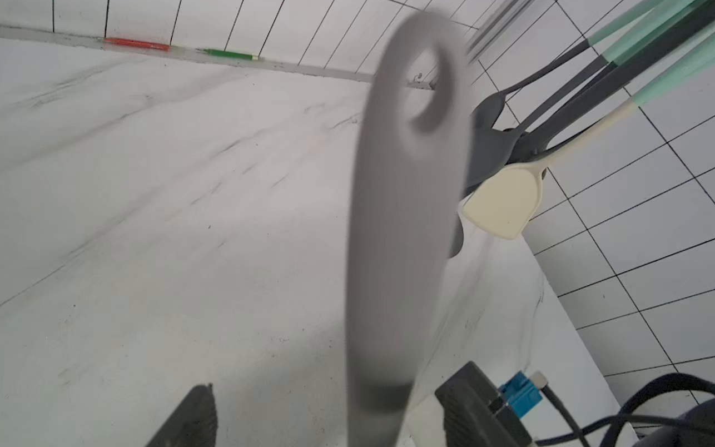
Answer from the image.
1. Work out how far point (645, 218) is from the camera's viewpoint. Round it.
It's roughly 65 cm from the lens.
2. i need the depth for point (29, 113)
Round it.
It's 32 cm away.
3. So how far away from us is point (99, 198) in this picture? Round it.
Point (99, 198) sits about 33 cm away.
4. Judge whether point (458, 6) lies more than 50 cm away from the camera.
yes
